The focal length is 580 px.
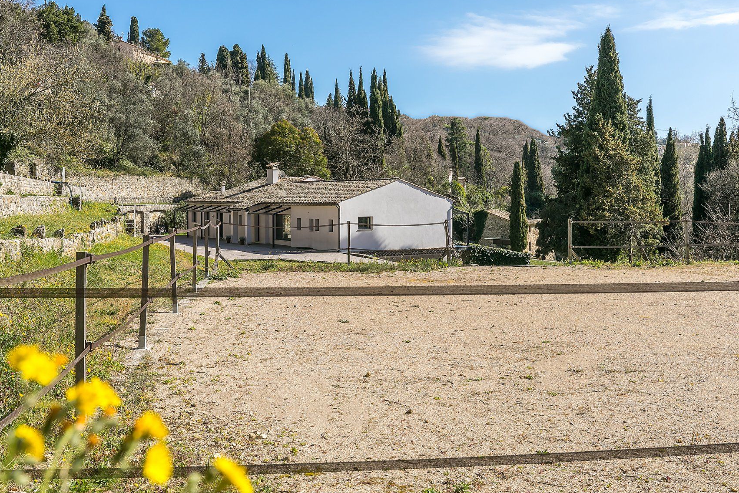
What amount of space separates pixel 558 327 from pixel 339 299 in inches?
161

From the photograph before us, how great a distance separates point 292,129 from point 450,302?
4240 cm

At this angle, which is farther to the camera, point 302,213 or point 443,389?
point 302,213

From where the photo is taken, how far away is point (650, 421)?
4090 millimetres

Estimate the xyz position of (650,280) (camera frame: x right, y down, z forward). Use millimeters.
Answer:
(5691, 683, 11771)

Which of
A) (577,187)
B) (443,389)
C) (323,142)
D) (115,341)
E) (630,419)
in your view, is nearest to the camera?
(630,419)

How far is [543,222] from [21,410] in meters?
30.7

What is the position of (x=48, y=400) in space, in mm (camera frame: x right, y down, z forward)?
(-2184, 1047, 3911)

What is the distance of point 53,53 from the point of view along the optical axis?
38174 millimetres

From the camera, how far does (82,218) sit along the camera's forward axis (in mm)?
22274

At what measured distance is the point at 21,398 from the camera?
12.4ft

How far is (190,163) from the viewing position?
1965 inches

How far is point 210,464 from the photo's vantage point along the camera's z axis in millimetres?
3158

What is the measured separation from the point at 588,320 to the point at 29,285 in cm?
748

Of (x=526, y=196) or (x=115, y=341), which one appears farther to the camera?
(x=526, y=196)

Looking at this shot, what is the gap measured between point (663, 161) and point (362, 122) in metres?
27.2

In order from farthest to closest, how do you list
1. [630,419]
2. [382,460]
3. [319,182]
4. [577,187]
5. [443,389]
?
1. [319,182]
2. [577,187]
3. [443,389]
4. [630,419]
5. [382,460]

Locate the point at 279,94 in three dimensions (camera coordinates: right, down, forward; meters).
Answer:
(-10.51, -17.73, 67.64)

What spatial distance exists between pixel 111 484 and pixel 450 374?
3.20 meters

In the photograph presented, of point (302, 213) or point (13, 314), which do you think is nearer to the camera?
point (13, 314)

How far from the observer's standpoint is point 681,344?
6.51m

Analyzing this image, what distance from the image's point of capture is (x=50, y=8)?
157 feet

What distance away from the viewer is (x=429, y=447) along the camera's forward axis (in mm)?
3664
